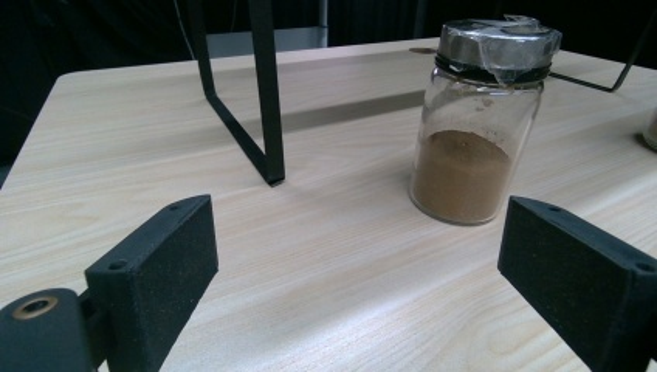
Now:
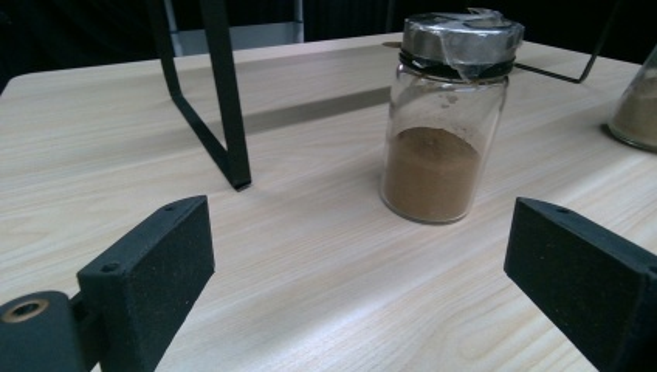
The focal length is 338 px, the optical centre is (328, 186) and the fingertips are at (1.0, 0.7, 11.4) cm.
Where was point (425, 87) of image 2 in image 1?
[460, 91]
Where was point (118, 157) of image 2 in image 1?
[158, 151]
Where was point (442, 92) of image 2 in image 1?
[477, 95]
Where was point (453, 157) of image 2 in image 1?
[484, 160]
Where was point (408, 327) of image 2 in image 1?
[438, 321]
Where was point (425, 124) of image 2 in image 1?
[456, 128]
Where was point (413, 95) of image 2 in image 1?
[448, 98]
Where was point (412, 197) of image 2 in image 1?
[442, 198]
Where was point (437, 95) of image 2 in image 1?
[473, 98]
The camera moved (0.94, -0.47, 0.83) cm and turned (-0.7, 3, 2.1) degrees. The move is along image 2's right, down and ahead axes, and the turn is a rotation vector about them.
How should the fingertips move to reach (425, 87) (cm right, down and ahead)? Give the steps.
In image 1: (460, 91)
Lens distortion: small, but the point shifts too little to triangulate reliably
Depth ≈ 17.3 cm
Right of the camera = (x - centre x) · depth / focal length = (425 - 328) · 17.3 / 338 = 5.0 cm
Down from the camera = (y - centre y) · depth / focal length = (87 - 186) · 17.3 / 338 = -5.1 cm
Offset = (right, down, depth) - fingertips = (5.0, -5.1, 17.3) - (1.0, 0.7, 11.4) = (4.0, -5.8, 5.9) cm
Between the fingers? no
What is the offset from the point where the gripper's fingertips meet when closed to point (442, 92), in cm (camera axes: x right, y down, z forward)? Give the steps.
In image 1: (477, 95)
Lens distortion: small, but the point shifts too little to triangulate reliably
Depth ≈ 17.1 cm
Right of the camera = (x - centre x) · depth / focal length = (442 - 328) · 17.1 / 338 = 5.8 cm
Down from the camera = (y - centre y) · depth / focal length = (92 - 186) · 17.1 / 338 = -4.8 cm
Offset = (right, down, depth) - fingertips = (5.8, -4.8, 17.1) - (1.0, 0.7, 11.4) = (4.8, -5.5, 5.7) cm
Between the fingers? no
